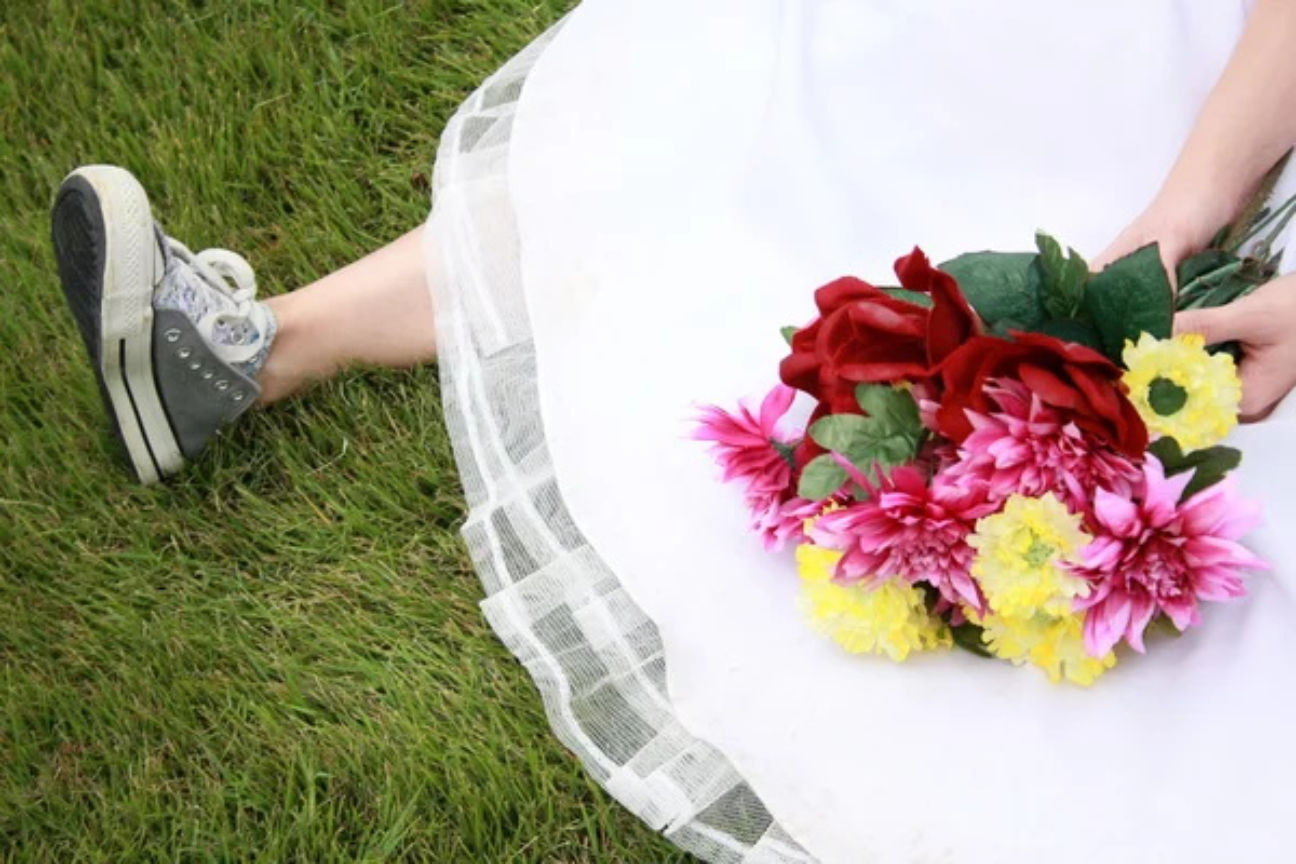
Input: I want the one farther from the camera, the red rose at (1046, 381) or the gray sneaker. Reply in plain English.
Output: Between the gray sneaker and the red rose at (1046, 381), the one that lies farther from the camera is the gray sneaker.
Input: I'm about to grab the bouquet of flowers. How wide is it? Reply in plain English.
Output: Edge to edge, the bouquet of flowers spans 0.3m.
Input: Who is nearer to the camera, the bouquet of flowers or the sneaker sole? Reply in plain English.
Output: Of the two, the bouquet of flowers and the sneaker sole, the one nearest the camera is the bouquet of flowers.
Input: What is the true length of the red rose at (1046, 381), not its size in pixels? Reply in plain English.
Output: The real-world length of the red rose at (1046, 381) comes to approximately 0.1m.
